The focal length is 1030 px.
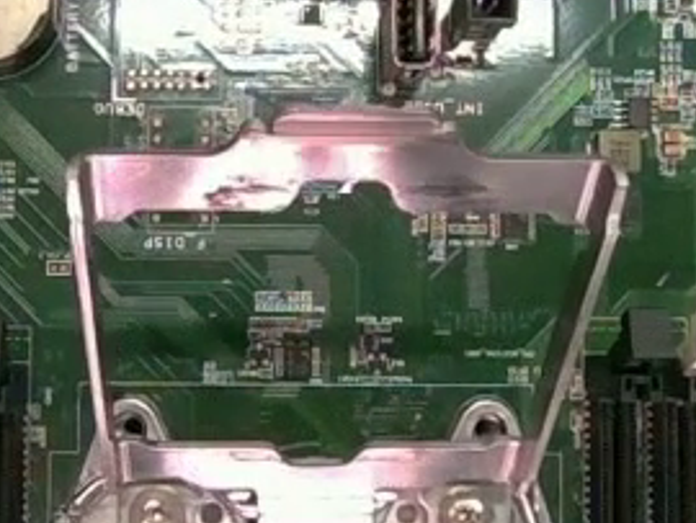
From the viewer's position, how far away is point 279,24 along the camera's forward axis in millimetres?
167

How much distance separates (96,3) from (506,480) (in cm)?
10.0

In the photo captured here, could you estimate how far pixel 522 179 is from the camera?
0.166 metres

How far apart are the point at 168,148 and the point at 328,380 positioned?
0.045m

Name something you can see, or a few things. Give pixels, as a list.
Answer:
- raised metal load plate (326,163)

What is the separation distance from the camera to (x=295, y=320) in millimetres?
163

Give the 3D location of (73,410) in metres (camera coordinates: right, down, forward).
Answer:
(-0.043, 0.024, 0.157)

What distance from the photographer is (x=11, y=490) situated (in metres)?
0.153

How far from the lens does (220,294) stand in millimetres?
162

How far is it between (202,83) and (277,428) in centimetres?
5.7

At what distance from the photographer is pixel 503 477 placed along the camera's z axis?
0.529 feet

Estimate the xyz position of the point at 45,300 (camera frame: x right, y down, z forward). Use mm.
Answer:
(-48, 6, 158)

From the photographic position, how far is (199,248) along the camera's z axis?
0.531ft

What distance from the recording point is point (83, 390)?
158 millimetres

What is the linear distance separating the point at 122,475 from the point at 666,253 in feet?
0.308
